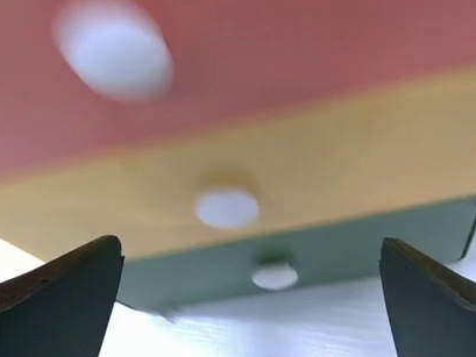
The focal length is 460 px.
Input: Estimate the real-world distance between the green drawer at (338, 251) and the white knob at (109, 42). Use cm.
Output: Somewhere around 14.4 cm.
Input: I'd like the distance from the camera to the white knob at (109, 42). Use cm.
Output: Roughly 8.7 cm.
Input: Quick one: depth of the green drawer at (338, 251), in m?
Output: Approximately 0.205 m.
